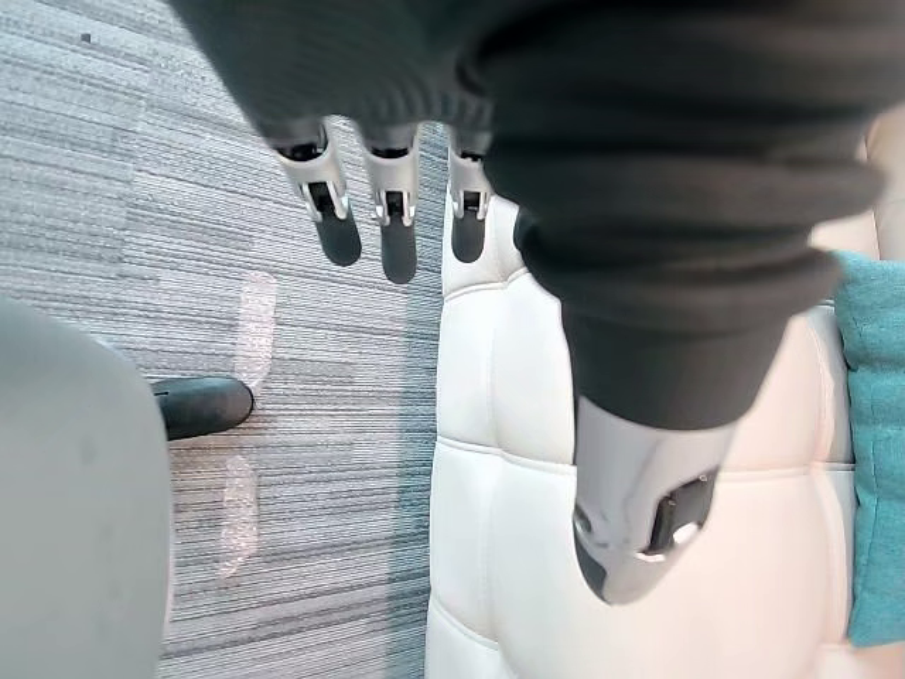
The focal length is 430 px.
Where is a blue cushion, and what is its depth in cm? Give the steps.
Pixel: (880, 426)
Edges: (869, 260), (869, 645)
Span in the image = 645 - 260 = 385 px
Real span: about 37.0 cm
Depth = focal length * real span / span in the image = 430 * 37.0 / 385 = 41.3 cm
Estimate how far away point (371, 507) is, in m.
0.588
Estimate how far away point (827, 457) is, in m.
0.382
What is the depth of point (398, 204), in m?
0.153
